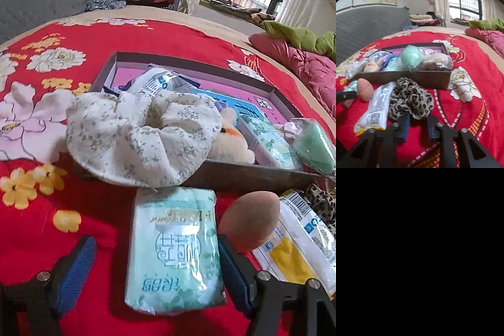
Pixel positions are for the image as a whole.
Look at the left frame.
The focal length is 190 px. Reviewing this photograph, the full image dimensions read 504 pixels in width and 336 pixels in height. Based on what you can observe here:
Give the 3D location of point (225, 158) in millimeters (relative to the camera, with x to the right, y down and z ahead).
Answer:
(41, -7, 133)

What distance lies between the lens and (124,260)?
102mm

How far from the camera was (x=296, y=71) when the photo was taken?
73.8 centimetres

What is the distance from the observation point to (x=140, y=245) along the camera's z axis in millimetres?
89

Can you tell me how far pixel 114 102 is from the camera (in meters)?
0.114

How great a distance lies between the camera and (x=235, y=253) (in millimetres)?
86

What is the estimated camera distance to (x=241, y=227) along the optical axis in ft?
0.371

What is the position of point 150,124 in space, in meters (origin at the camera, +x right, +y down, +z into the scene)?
(-0.011, -0.029, 0.123)

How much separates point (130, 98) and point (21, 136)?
3.96 inches

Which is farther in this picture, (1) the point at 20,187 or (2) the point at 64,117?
(2) the point at 64,117

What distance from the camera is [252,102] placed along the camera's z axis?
0.948 ft

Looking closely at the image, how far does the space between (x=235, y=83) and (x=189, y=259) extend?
1.035 feet

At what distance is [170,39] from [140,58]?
22.0 cm

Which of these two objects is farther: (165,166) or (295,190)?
(295,190)

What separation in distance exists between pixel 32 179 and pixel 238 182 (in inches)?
5.86

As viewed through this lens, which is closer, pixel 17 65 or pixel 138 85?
pixel 138 85

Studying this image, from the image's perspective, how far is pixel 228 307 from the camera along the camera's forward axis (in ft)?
0.316
